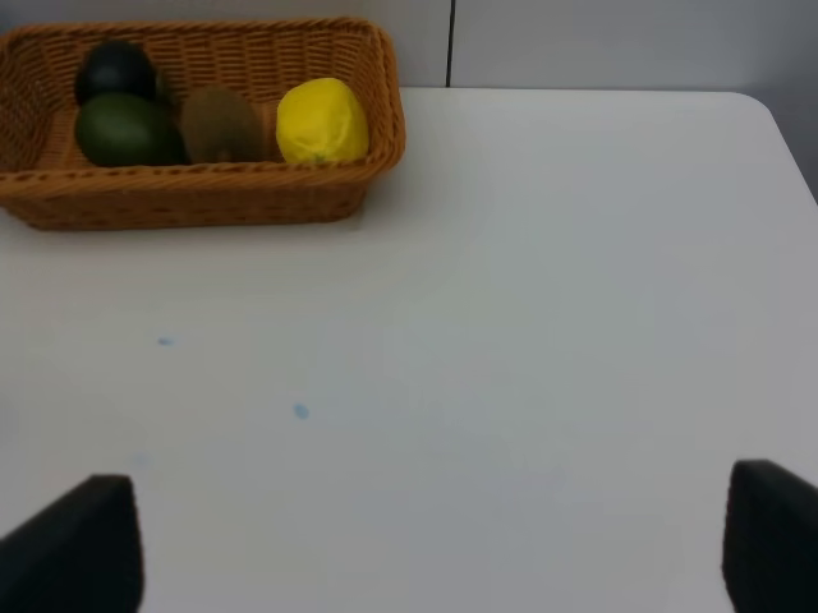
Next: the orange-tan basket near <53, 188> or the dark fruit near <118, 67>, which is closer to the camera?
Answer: the orange-tan basket
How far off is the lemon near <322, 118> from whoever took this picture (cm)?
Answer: 46.4 centimeters
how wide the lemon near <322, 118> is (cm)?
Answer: 5.4 centimeters
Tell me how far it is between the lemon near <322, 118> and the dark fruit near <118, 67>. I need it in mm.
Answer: 144 millimeters
